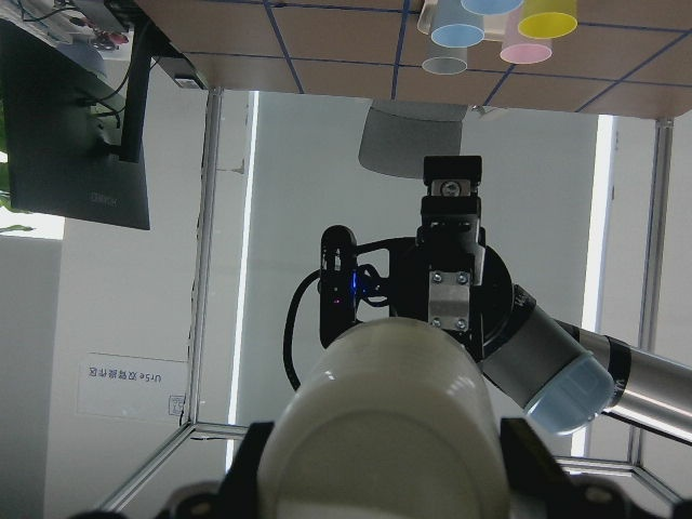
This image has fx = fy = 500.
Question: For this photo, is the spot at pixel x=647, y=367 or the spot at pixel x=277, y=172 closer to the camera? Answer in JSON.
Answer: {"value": "spot at pixel x=647, y=367"}

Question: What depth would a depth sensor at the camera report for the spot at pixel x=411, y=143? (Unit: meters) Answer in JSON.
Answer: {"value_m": 2.03}

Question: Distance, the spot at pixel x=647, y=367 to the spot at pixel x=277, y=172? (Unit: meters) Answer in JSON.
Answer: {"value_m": 2.13}

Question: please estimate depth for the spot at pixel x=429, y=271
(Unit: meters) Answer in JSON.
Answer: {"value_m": 0.26}

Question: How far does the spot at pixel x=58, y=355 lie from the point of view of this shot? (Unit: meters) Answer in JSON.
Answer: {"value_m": 2.49}

